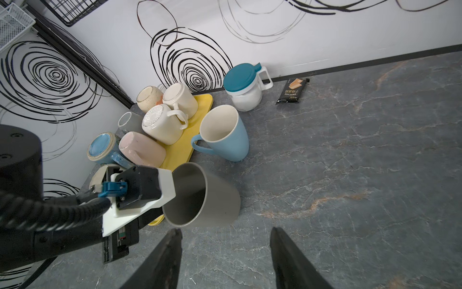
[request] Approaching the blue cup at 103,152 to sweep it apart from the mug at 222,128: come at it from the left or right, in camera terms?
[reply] Right.
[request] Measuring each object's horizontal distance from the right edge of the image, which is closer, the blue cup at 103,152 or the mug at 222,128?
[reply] The mug.
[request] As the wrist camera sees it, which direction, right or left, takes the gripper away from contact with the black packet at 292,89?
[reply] Left.
